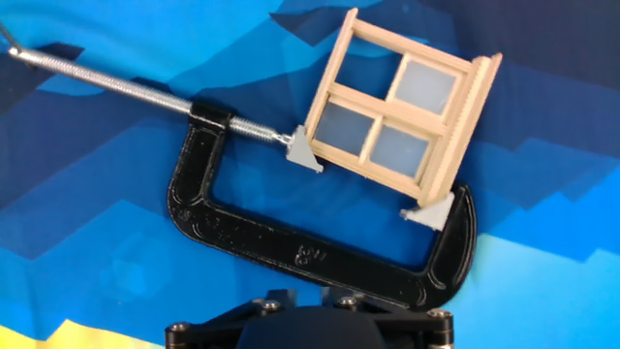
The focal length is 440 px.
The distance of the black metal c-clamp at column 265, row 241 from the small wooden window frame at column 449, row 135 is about 20.2 centimetres.
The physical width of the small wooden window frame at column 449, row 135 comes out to 14.9 centimetres.
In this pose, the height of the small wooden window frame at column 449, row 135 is 2.8 centimetres.
